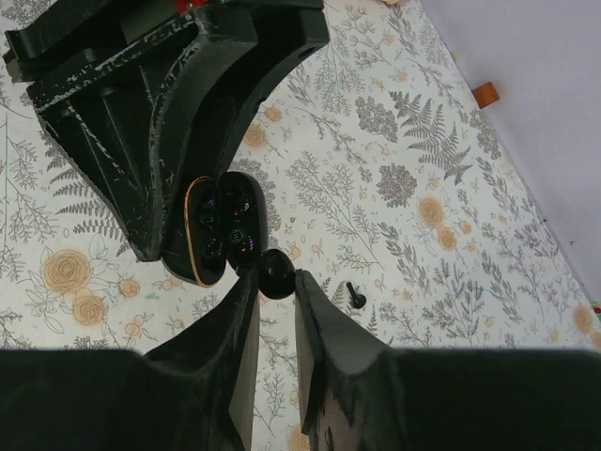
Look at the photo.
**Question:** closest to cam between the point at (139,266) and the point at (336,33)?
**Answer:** The point at (139,266).

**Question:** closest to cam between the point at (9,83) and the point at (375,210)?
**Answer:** The point at (9,83).

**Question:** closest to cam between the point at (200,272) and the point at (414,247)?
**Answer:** The point at (200,272).

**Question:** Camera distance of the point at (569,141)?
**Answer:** 56.3cm.

